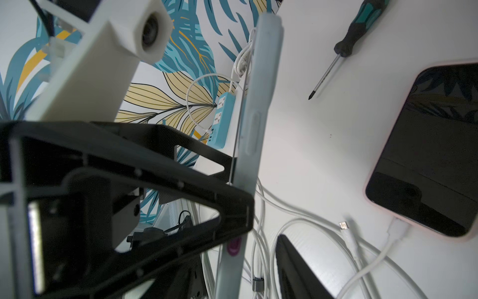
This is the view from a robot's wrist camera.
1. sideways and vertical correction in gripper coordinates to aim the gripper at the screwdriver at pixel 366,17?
Aligning the claw with the screwdriver at pixel 366,17 in the gripper's own frame takes 18.2 centimeters right and 13.5 centimeters up.
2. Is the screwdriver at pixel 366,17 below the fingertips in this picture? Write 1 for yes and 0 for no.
0.
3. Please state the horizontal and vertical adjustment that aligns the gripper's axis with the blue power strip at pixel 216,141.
The alignment correction needed for the blue power strip at pixel 216,141 in gripper coordinates is 5.5 centimeters left and 10.7 centimeters down.
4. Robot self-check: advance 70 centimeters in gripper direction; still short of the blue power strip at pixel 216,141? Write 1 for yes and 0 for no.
0
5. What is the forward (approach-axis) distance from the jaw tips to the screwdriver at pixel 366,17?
22.6 centimeters more.
